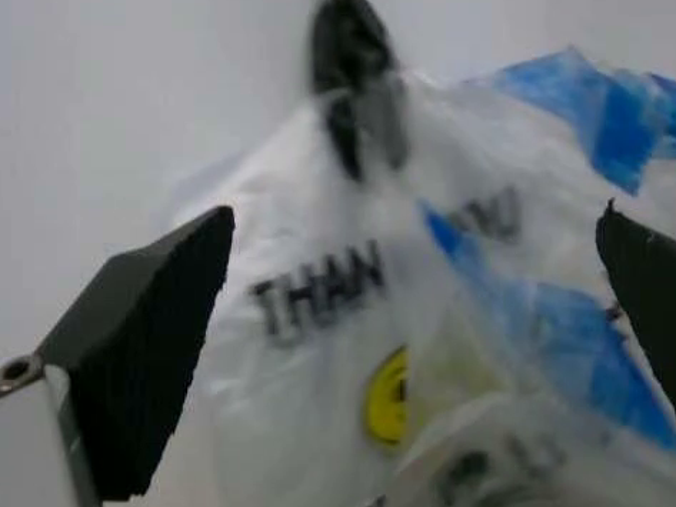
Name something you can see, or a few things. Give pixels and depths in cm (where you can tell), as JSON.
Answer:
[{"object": "wall", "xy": [92, 49], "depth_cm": 33.8}, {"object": "garbage bag", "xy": [492, 350]}, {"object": "black clip", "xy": [353, 70], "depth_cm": 36.4}]

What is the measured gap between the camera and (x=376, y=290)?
0.369 metres

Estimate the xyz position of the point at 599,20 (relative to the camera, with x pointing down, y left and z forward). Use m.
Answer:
(-0.196, -0.294, 0.490)

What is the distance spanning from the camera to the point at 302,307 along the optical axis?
1.141 ft

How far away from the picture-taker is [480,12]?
0.439 meters

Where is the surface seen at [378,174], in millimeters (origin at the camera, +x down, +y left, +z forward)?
(-48, -33, 373)

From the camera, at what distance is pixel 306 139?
0.360 metres

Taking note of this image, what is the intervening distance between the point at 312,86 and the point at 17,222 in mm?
216

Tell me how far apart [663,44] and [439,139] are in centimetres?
35.9

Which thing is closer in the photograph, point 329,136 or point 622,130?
point 622,130

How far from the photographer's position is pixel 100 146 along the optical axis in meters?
0.342

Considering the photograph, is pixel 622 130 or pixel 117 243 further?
pixel 117 243

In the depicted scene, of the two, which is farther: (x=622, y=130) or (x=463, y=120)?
(x=463, y=120)

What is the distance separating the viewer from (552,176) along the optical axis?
39.5cm

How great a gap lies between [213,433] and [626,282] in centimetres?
27.7

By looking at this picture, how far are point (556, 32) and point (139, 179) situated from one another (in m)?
0.419

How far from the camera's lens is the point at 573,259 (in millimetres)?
400

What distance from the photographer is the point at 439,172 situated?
387 mm
